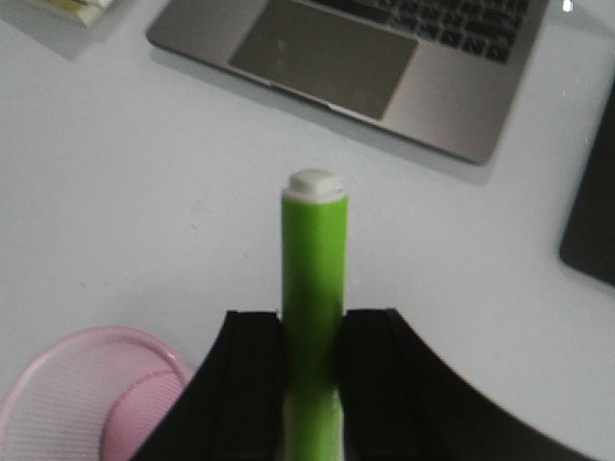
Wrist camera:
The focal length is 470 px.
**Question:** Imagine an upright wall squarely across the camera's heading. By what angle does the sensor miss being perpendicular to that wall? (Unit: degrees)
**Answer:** 24

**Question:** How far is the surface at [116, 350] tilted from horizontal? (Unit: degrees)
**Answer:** 86

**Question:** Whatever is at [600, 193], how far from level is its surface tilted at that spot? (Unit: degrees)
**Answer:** 1

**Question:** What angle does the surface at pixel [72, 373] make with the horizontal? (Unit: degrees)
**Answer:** 83

